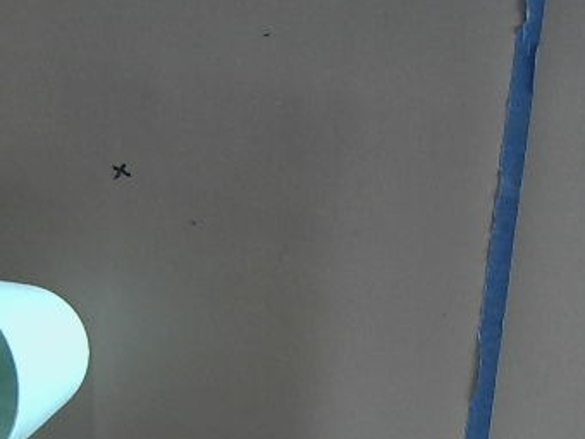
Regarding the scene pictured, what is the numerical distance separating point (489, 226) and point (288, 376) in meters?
0.11

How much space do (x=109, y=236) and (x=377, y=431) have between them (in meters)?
0.14

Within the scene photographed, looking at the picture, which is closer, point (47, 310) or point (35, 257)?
point (47, 310)

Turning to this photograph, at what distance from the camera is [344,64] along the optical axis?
1.116 ft

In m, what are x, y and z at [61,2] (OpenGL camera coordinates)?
(-0.096, 0.090, -0.357)

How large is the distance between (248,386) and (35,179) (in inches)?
4.99

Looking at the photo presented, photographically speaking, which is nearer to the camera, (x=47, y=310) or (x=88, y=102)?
(x=47, y=310)

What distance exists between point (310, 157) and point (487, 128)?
0.08m

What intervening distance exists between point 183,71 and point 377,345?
5.59 inches

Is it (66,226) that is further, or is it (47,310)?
(66,226)

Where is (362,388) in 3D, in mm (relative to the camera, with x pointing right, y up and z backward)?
(30, -73, -338)

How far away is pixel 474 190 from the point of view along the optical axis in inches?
13.07

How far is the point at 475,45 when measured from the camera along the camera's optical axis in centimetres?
33.3

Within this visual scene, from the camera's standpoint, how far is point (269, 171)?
0.34 metres

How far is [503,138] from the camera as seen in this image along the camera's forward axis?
0.33 metres

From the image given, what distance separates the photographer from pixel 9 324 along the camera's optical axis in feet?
0.93

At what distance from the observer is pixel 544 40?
1.080 feet

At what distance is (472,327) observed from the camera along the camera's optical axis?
0.33 m

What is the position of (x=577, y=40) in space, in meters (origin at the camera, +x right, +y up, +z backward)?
(0.118, 0.075, -0.327)

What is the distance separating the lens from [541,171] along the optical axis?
328 millimetres

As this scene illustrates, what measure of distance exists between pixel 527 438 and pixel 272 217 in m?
0.14
